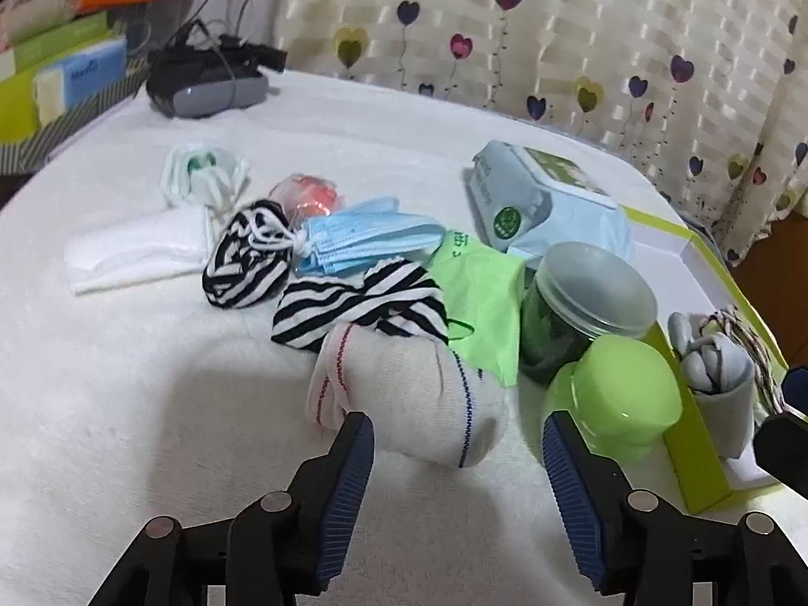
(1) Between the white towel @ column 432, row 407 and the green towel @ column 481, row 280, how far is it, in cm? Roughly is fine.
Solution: Approximately 10 centimetres.
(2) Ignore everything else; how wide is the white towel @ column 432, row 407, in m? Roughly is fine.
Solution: It's about 0.05 metres across.
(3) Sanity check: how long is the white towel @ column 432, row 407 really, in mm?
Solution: 79 millimetres.
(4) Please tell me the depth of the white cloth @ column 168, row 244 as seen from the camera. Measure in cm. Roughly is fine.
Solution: The depth is 19 centimetres.
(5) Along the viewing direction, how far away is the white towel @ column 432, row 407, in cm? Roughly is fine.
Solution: 15 centimetres, roughly.
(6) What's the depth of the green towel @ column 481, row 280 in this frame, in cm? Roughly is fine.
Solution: I'd say 23 centimetres.
